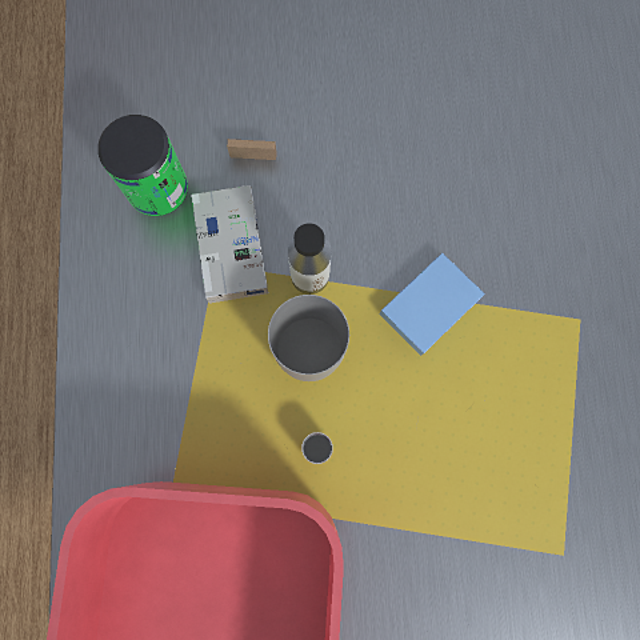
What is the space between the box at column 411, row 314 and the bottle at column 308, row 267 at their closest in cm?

about 7.0 cm

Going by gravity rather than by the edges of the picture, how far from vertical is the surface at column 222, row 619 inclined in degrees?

about 90 degrees

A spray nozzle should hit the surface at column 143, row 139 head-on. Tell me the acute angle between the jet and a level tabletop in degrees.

about 90 degrees

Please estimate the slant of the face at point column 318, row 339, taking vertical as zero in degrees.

about 90 degrees

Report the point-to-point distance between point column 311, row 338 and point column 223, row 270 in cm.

about 12.5 cm

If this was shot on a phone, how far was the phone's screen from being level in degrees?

about 12 degrees

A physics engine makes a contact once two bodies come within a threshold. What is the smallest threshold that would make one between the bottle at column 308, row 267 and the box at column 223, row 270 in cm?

about 2.9 cm

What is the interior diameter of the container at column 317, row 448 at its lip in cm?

about 3.0 cm

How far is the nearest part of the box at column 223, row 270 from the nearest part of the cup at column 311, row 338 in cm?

about 4.3 cm

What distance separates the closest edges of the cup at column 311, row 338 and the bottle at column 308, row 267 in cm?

about 2.5 cm

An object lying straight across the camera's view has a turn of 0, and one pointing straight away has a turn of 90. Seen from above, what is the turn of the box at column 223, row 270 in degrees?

about 80 degrees

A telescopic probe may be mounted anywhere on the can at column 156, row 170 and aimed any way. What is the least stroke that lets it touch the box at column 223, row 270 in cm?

about 1.3 cm

